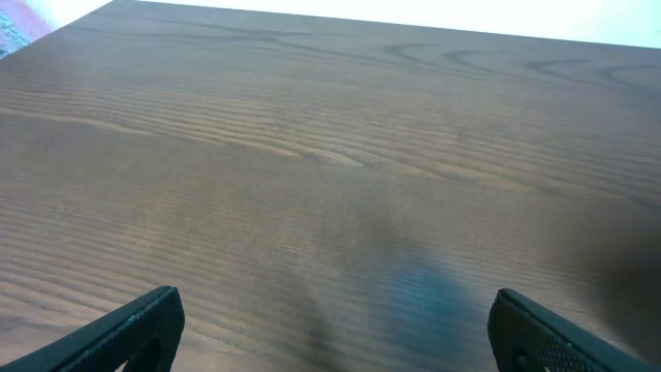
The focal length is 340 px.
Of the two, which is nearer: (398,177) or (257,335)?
(257,335)

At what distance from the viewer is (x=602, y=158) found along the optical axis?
0.329 m

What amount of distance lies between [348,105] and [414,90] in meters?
0.089

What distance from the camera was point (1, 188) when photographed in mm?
294

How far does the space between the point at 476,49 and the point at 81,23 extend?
2.055ft

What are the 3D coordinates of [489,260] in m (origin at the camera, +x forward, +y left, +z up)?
(0.250, -0.117, -0.056)

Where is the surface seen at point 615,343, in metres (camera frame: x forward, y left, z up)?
(0.211, -0.179, -0.100)

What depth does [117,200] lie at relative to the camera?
285 millimetres

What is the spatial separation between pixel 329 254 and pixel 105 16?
0.597 metres

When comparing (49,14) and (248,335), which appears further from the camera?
(49,14)

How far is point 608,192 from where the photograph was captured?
0.977 ft

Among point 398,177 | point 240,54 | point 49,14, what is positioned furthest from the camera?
point 49,14

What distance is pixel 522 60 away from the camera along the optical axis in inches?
18.35

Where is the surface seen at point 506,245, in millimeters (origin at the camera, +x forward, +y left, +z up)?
(260, -135, -46)

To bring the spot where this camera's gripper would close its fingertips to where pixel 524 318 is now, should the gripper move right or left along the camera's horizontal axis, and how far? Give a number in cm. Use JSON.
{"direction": "right", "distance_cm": 4.6}

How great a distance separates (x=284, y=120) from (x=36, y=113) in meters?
0.279

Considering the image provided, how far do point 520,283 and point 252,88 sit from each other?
34.5 cm

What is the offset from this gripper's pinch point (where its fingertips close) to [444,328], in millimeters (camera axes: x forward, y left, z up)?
(121, -73, -58)

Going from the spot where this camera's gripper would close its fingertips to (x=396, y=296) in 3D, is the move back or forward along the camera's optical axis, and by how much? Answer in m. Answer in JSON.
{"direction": "forward", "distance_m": 0.136}

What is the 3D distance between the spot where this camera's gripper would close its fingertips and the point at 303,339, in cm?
13.2

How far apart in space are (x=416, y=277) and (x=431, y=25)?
1.548 ft

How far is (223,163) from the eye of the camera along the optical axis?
31.9 cm

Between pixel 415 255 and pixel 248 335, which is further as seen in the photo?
pixel 415 255

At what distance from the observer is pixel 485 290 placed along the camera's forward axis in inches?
9.22

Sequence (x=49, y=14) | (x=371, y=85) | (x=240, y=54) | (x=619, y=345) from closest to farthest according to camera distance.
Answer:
(x=619, y=345)
(x=371, y=85)
(x=240, y=54)
(x=49, y=14)

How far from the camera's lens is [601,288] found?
0.236 metres

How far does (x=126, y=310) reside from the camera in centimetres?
7.6
